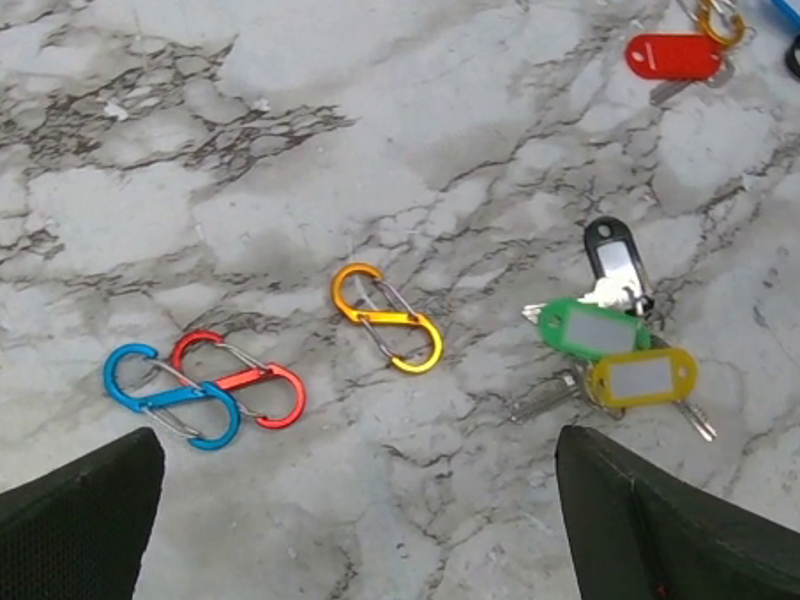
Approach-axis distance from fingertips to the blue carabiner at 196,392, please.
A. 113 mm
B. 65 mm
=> B. 65 mm
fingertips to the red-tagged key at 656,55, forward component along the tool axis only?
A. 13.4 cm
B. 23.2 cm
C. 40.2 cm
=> B. 23.2 cm
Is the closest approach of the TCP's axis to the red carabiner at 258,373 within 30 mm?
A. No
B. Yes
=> A. No
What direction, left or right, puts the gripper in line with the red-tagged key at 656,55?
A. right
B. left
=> A. right
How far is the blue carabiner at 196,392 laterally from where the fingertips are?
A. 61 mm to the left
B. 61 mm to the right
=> A. 61 mm to the left
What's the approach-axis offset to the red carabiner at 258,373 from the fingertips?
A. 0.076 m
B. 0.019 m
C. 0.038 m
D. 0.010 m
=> A. 0.076 m
